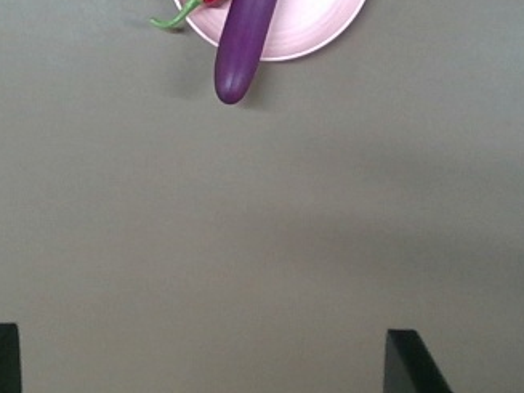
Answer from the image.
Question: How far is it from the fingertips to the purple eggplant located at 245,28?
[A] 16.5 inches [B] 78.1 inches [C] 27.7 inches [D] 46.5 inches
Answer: A

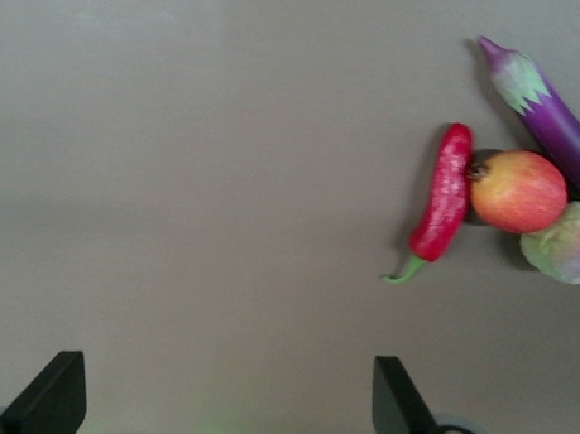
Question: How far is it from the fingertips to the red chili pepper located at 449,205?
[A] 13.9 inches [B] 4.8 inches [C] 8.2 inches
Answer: A

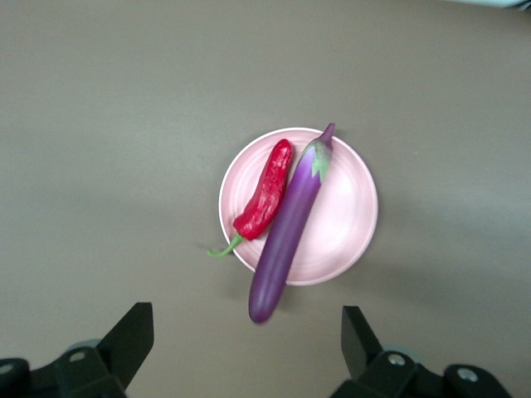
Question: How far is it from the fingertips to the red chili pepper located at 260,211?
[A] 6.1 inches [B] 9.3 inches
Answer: B

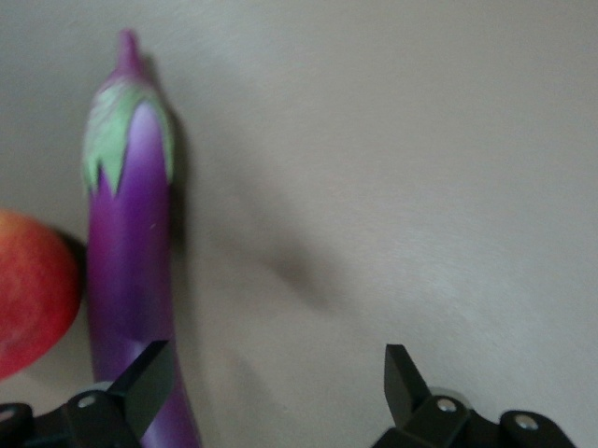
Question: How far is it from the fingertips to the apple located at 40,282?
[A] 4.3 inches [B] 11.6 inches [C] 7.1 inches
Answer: A

